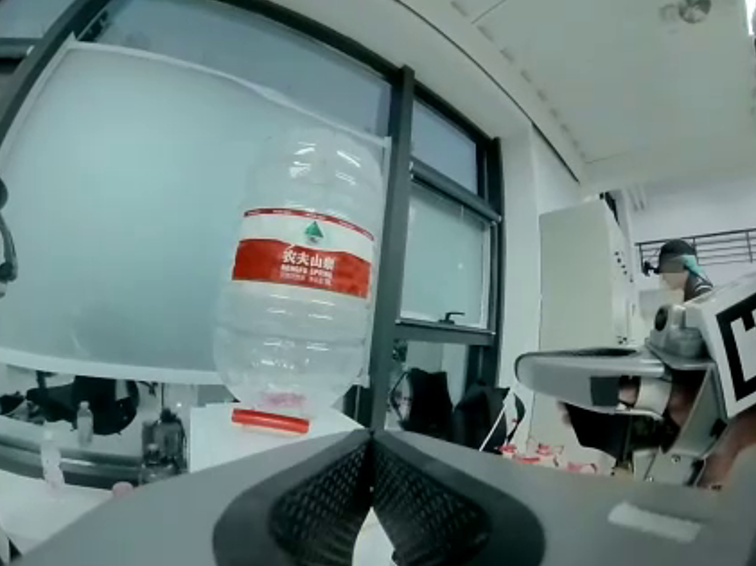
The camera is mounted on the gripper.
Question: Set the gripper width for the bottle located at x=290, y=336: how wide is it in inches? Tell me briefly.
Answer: 7.3in

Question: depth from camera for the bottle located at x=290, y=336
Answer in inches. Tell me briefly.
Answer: Roughly 12.6in from the viewpoint.

